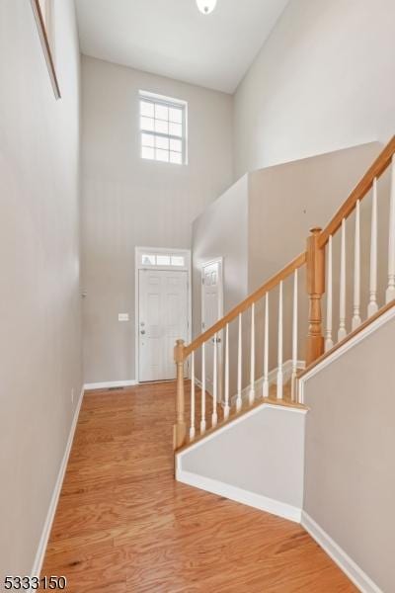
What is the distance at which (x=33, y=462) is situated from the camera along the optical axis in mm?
1425

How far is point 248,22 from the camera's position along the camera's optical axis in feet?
13.1

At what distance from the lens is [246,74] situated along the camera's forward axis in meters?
4.82

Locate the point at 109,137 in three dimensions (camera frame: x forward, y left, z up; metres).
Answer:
(4.62, 1.51, 2.71)

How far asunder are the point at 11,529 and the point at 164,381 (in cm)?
387

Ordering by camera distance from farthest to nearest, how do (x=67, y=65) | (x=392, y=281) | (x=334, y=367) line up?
(x=67, y=65)
(x=334, y=367)
(x=392, y=281)

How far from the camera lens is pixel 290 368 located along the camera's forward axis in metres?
2.93

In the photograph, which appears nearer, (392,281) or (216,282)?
(392,281)

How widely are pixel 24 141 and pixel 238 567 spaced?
99.5 inches

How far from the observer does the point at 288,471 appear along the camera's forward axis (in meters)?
1.89

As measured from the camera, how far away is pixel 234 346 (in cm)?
342

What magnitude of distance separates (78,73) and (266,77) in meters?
2.83

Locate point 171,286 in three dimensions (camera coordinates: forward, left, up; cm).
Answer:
(499, 48, 19)

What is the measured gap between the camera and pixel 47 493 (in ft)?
5.77

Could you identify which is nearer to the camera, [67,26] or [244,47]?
[67,26]

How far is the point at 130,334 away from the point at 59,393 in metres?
2.50

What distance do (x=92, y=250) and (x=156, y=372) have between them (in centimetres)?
239

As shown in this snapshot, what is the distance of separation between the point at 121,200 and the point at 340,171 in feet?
11.2

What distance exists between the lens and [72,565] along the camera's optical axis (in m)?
1.55

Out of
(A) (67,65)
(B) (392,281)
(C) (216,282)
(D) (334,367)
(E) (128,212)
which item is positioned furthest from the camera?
(E) (128,212)

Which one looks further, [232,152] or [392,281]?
[232,152]

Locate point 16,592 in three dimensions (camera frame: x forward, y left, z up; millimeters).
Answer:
(1151, 771, -1259)

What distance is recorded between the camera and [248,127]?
4.79 metres
